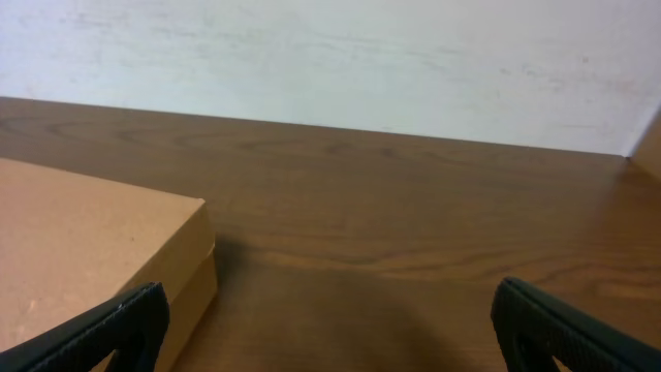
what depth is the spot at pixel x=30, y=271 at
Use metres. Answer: 0.173m
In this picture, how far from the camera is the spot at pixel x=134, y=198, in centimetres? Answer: 23.2cm
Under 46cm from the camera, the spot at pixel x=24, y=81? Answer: no
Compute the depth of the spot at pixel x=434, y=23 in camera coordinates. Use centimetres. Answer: 51.7cm
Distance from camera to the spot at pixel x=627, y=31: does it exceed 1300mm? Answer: no
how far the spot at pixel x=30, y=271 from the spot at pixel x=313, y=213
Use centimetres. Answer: 26.6cm
